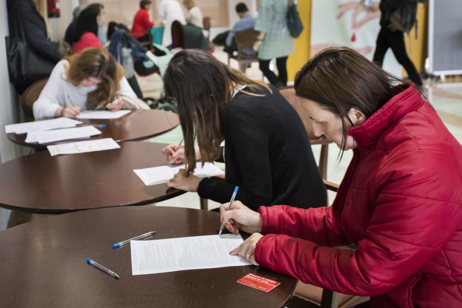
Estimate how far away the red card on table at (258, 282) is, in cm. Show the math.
Edge pixels: (236, 280), (280, 283)
Physical size across the view ≈ 10.0 cm
Apparent size = √((280 - 236)² + (283 - 280)²) = 44 px
Focal length ≈ 500 px
Depth = focal length × physical size / apparent size = 500 × 10.0 / 44 = 113.6 cm
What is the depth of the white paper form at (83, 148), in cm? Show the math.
Edge pixels: (48, 150), (117, 143)
Physical size across the view ≈ 34.8 cm
Apparent size = √((117 - 48)² + (150 - 143)²) = 69 px
Depth = focal length × physical size / apparent size = 500 × 34.8 / 69 = 252.2 cm
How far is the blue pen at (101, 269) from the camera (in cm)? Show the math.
Edge pixels: (86, 259), (119, 277)
Physical size across the view ≈ 9.3 cm
Apparent size = √((119 - 86)² + (277 - 259)²) = 38 px
Depth = focal length × physical size / apparent size = 500 × 9.3 / 38 = 122.4 cm
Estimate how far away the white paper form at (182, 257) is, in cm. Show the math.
Edge pixels: (130, 251), (243, 241)
Physical size across the view ≈ 29.5 cm
Apparent size = √((243 - 130)² + (251 - 241)²) = 113 px
Depth = focal length × physical size / apparent size = 500 × 29.5 / 113 = 130.5 cm
